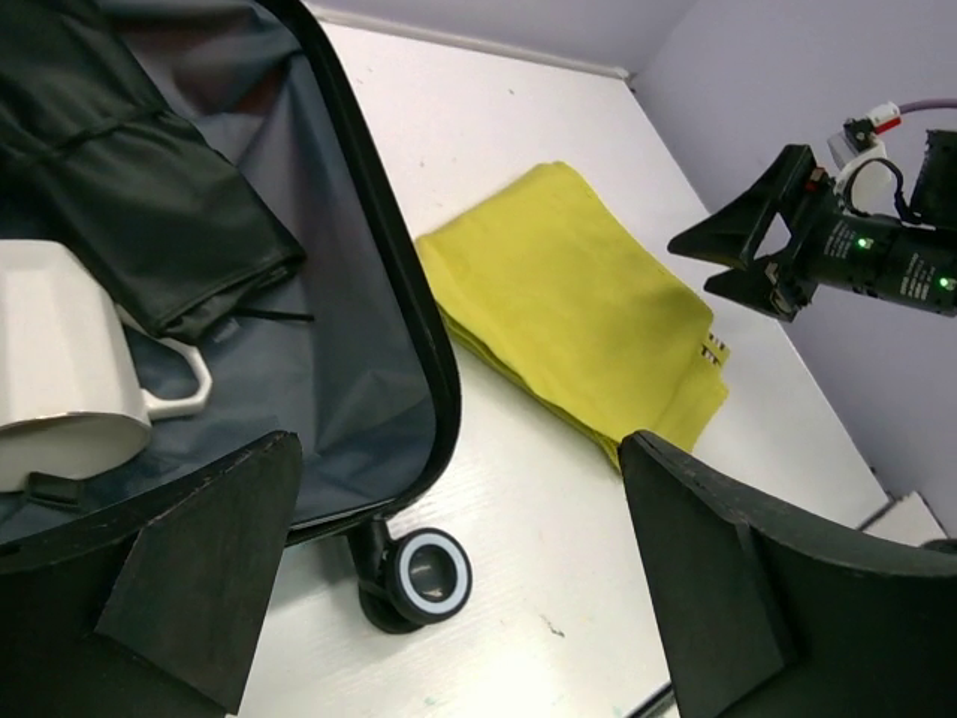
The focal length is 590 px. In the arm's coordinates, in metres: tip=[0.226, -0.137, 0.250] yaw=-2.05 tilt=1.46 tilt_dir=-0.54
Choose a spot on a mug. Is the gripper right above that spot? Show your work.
Mug: at (60, 359)
Where the gripper would land: (273, 598)
Error right in the picture ≈ -0.126 m
Error up in the picture ≈ 0.081 m
Picture right, in the arm's axes = (cos(yaw), sin(yaw)) = (cos(-2.05), sin(-2.05)) = (-0.461, -0.887)
Picture up, in the arm's axes = (-sin(yaw), cos(yaw)) = (0.887, -0.461)
Move = error right × picture right + error up × picture up = -0.126 × (-0.461, -0.887) + 0.081 × (0.887, -0.461) = (0.130, 0.074) m
Target = tip + move = (0.226, -0.137) + (0.130, 0.074) = (0.356, -0.063) m
Length of the move = √(0.130² + 0.074²) = 0.150 m
Lined up (within 0.02 m)? 0.150 ≥ 0.02, so no
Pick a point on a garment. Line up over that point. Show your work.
Garment: at (135, 195)
Where the gripper would land: (273, 598)
Error right in the picture ≈ -0.129 m
Error up in the picture ≈ 0.201 m
Picture right, in the arm's axes = (cos(yaw), sin(yaw)) = (cos(-2.05), sin(-2.05)) = (-0.461, -0.887)
Picture up, in the arm's axes = (-sin(yaw), cos(yaw)) = (0.887, -0.461)
Move = error right × picture right + error up × picture up = -0.129 × (-0.461, -0.887) + 0.201 × (0.887, -0.461) = (0.238, 0.022) m
Target = tip + move = (0.226, -0.137) + (0.238, 0.022) = (0.464, -0.115) m
Length of the move = √(0.238² + 0.022²) = 0.239 m
Already lined up (within 0.02 m)? 0.239 ≥ 0.02, so no
